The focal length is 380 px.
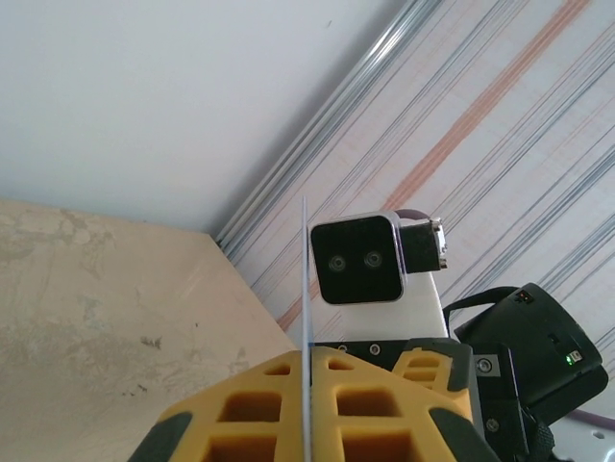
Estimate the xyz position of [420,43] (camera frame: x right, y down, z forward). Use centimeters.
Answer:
(24.9, -39.3, 79.2)

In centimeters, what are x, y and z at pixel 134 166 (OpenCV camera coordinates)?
(-31.7, -11.5, 69.7)

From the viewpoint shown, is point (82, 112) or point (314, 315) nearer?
point (82, 112)

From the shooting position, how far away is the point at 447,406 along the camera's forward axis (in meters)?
0.063

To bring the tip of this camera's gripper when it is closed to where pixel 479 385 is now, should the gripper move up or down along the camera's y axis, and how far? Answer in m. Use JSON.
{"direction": "down", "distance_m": 0.035}

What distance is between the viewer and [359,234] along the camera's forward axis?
17.9 cm

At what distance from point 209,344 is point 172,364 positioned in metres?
0.089

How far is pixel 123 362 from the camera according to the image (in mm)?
440

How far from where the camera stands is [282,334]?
75.2 centimetres

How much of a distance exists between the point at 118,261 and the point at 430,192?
0.579m

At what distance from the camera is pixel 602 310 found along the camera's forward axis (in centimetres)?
60.1

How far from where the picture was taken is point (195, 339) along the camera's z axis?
1.840ft

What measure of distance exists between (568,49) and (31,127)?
2.944 ft

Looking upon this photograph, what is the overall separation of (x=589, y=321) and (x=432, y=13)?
662 millimetres

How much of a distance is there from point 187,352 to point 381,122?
1.950 ft

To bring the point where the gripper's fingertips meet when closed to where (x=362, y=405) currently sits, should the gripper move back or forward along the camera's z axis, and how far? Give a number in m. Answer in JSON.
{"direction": "back", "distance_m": 0.022}

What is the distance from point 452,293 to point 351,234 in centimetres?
59.3

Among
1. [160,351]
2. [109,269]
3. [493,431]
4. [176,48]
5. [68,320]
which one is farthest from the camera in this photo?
[176,48]

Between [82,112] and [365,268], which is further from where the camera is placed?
[82,112]

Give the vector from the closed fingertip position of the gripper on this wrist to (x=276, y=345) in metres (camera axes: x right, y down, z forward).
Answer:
(-0.052, 0.184, 0.609)

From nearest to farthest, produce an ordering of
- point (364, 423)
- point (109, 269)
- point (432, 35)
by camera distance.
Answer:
point (364, 423) → point (109, 269) → point (432, 35)

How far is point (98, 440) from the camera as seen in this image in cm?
35.1

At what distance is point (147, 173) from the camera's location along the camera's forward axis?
72.8 cm

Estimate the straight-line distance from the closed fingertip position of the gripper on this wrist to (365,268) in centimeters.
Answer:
9.2

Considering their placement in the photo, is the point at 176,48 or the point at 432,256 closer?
the point at 432,256

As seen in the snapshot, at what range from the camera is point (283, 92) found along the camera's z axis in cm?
81.2

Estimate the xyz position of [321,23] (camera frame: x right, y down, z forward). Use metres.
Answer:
(0.036, -0.408, 0.743)
